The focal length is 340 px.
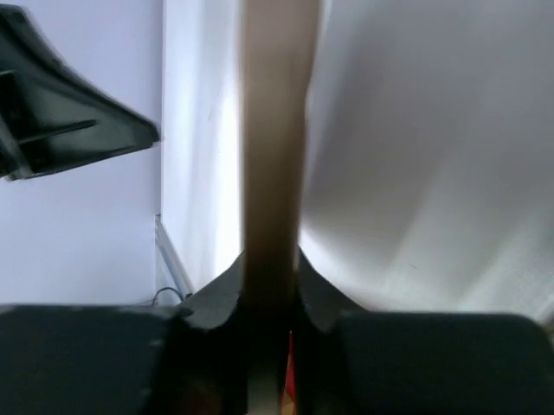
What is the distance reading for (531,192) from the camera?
138 millimetres

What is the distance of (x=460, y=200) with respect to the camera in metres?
0.163

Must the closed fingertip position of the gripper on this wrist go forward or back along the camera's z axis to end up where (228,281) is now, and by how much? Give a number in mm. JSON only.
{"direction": "back", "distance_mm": 53}

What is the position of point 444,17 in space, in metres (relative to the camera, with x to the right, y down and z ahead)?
(0.077, -0.088, 0.155)

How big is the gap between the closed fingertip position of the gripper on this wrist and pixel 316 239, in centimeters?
12.4

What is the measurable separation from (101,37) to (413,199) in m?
0.517

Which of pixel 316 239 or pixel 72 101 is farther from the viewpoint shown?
pixel 316 239

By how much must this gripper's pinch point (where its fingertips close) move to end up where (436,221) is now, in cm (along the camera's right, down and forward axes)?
(8.6, -1.0, 2.7)

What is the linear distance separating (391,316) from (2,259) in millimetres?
783

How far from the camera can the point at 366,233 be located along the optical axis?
221 mm

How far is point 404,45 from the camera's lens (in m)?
0.175

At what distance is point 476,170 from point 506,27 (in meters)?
0.059

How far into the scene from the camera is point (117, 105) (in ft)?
0.717

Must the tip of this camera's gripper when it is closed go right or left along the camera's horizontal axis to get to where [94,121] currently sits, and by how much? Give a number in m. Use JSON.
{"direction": "left", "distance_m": 0.113}

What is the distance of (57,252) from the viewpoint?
0.666m

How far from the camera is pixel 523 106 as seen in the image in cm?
13.5

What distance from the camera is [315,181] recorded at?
0.257m

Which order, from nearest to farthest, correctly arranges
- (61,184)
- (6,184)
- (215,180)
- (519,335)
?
(519,335)
(215,180)
(6,184)
(61,184)

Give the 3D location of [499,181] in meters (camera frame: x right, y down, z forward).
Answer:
(0.097, -0.011, 0.147)

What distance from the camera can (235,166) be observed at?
0.371 m

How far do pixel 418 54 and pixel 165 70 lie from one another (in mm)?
454

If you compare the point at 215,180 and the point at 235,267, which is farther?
the point at 215,180

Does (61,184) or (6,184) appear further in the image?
(61,184)

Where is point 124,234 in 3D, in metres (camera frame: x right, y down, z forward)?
(-0.331, 0.059, 0.725)

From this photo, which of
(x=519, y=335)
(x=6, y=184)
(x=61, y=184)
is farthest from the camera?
(x=61, y=184)

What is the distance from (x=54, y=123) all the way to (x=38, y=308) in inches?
8.67

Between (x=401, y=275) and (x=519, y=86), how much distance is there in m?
0.115
